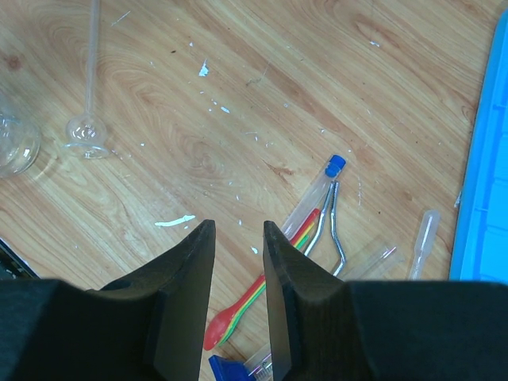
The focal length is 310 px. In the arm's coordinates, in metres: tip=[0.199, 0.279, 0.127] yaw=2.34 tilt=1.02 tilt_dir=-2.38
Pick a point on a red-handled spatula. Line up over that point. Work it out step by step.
Red-handled spatula: at (221, 329)
Where the gripper would land: (241, 232)
Offset right in the image ≈ -0.015 m
Offset up in the image ≈ -0.076 m
Image right, in the arm's axes = (cos(yaw), sin(yaw)) = (cos(2.34), sin(2.34)) = (-0.696, 0.718)
Image up, in the arm's axes = (-sin(yaw), cos(yaw)) = (-0.718, -0.696)
Move = offset right × image right + offset up × image up = -0.015 × (-0.696, 0.718) + (-0.076) × (-0.718, -0.696) = (0.065, 0.042) m
New position = tip + move = (0.199, 0.279) + (0.065, 0.042) = (0.264, 0.321) m
Distance to move = √(0.065² + 0.042²) = 0.077 m
Lined up to begin with (within 0.02 m)? 0.077 ≥ 0.02, so no
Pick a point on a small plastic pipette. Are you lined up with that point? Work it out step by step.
Small plastic pipette: at (425, 234)
Where the gripper would land: (241, 232)
Offset right in the image ≈ 0.156 m
Offset up in the image ≈ -0.002 m
Image right, in the arm's axes = (cos(yaw), sin(yaw)) = (cos(2.34), sin(2.34)) = (-0.696, 0.718)
Image up, in the arm's axes = (-sin(yaw), cos(yaw)) = (-0.718, -0.696)
Move = offset right × image right + offset up × image up = 0.156 × (-0.696, 0.718) + (-0.002) × (-0.718, -0.696) = (-0.107, 0.113) m
New position = tip + move = (0.199, 0.279) + (-0.107, 0.113) = (0.092, 0.392) m
Distance to move = √((-0.107)² + 0.113²) = 0.156 m
Lined up (within 0.02 m)? 0.156 ≥ 0.02, so no
